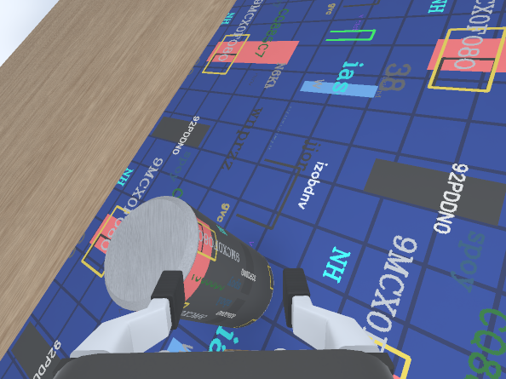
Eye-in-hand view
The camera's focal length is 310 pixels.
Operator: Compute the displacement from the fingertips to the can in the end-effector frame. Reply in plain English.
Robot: To get to the can: 2.2 centimeters to the left, 0.6 centimeters up and 2.3 centimeters forward.
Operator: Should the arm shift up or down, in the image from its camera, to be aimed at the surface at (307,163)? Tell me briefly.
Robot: Looks like up.
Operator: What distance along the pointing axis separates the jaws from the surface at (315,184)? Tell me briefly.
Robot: 14.9 centimeters in the pointing direction.
